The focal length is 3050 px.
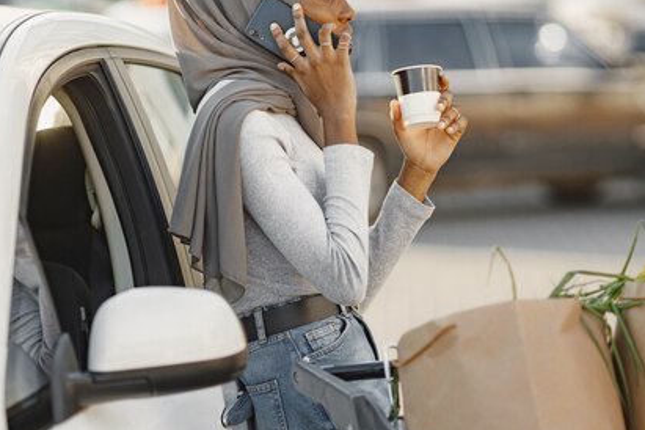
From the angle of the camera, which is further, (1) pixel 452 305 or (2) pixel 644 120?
(2) pixel 644 120

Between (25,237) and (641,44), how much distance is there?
1087 inches

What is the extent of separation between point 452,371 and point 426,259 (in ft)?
55.3

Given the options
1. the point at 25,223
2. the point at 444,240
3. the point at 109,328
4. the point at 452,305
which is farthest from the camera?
the point at 444,240

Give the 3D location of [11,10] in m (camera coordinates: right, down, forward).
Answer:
(-0.59, -0.39, 5.78)

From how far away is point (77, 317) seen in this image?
5.68 m

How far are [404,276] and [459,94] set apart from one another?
4.89m

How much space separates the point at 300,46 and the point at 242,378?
61 cm

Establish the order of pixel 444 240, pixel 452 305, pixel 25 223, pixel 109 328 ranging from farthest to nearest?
1. pixel 444 240
2. pixel 452 305
3. pixel 25 223
4. pixel 109 328

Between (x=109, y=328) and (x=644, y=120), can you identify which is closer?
(x=109, y=328)

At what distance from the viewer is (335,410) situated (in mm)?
4271

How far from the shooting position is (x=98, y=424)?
453cm

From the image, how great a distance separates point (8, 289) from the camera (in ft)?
14.1

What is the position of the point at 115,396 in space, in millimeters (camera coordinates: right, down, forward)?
(-289, 253, 4249)

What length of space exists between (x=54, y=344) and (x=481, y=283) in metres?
13.6

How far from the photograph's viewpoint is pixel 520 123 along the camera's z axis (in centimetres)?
2431

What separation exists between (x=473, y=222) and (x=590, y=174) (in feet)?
3.52

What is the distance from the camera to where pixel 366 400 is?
4059 millimetres

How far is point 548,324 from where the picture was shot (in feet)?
12.9

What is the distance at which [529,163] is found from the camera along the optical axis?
24.6m

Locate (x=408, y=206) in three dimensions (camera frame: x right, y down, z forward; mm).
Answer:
(160, -16, 5646)

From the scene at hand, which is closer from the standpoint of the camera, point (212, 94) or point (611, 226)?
point (212, 94)

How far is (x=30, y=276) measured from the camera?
5407mm
